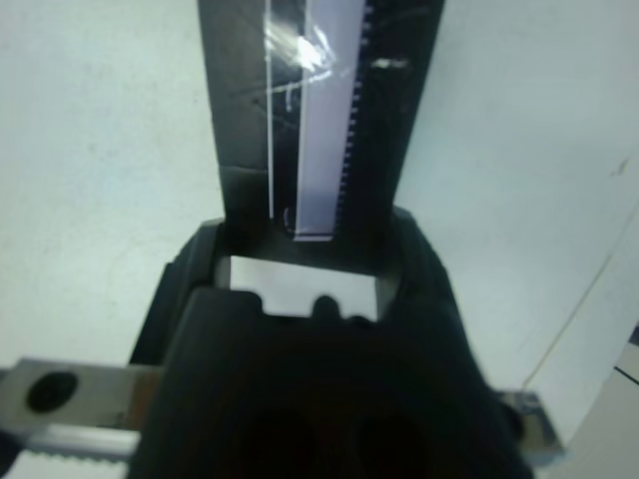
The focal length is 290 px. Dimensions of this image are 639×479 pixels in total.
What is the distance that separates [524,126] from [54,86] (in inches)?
8.54

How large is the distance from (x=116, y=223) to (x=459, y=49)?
0.575 feet

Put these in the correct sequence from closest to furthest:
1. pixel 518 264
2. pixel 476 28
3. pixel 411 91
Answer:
pixel 411 91, pixel 476 28, pixel 518 264

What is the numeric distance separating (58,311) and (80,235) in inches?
1.68

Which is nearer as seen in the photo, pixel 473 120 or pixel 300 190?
pixel 300 190

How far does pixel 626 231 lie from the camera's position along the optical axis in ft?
0.554

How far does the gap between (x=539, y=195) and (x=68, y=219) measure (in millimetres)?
234

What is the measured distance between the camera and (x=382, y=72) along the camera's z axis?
0.072 m

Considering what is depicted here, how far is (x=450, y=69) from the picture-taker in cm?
13.4

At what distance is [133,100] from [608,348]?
32.0 cm

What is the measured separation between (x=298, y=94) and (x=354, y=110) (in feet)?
0.050

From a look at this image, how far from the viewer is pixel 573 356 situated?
7.58 inches

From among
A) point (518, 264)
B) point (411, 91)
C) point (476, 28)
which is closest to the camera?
point (411, 91)

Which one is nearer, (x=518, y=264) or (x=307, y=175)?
(x=307, y=175)

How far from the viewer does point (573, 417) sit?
0.211 meters

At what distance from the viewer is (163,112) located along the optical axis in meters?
0.127

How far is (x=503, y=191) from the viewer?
0.153 metres

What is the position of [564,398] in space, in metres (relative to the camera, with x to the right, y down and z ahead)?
(0.185, 0.112, 0.203)

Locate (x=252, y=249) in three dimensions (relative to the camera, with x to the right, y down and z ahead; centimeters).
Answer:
(-1.8, 0.3, 10.3)

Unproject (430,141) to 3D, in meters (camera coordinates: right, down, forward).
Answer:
(0.061, -0.048, 0.141)

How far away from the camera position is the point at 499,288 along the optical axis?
0.168 m

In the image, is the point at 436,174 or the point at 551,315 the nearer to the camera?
the point at 436,174

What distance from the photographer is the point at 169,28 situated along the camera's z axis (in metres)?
0.122
